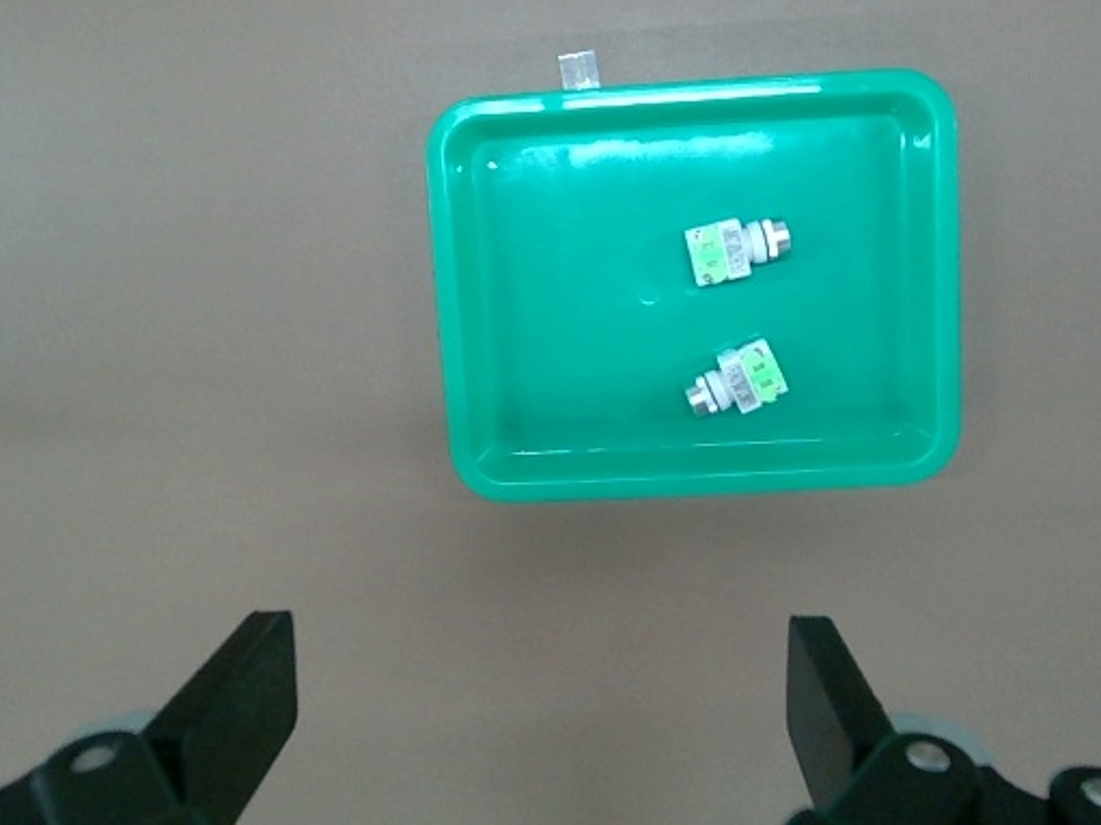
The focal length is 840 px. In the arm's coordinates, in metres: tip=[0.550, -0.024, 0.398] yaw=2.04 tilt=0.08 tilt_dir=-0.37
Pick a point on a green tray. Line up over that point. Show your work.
Green tray: at (578, 324)
Where the gripper would land: (617, 325)
Error right in the picture: about -0.026 m
Error up in the picture: about 0.001 m
Picture right, in the arm's axes = (cos(yaw), sin(yaw)) = (cos(2.04), sin(2.04)) = (-0.452, 0.892)
Picture up, in the arm's axes = (-sin(yaw), cos(yaw)) = (-0.892, -0.452)
Move = error right * picture right + error up * picture up = -0.026 * (-0.452, 0.892) + 0.001 * (-0.892, -0.452) = (0.011, -0.024) m
Target = tip + move = (0.550, -0.024) + (0.011, -0.024) = (0.561, -0.048) m
Length of the move = sqrt(0.011^2 + (-0.024)^2) = 0.026 m
Lined up before the move (within 0.02 m)? 0.026 >= 0.02, so no
